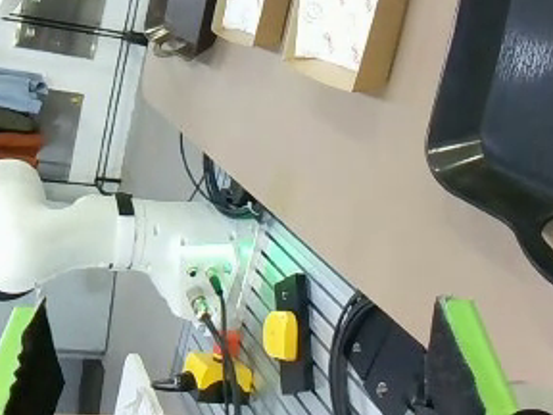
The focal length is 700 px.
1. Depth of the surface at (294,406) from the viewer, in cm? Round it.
I'd say 86 cm.
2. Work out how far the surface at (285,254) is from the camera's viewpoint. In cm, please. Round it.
About 93 cm from the camera.
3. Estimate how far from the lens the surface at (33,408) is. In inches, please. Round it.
It's 4 in away.
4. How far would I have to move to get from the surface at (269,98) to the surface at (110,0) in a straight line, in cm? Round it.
Close to 368 cm.
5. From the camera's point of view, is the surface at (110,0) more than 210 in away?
No
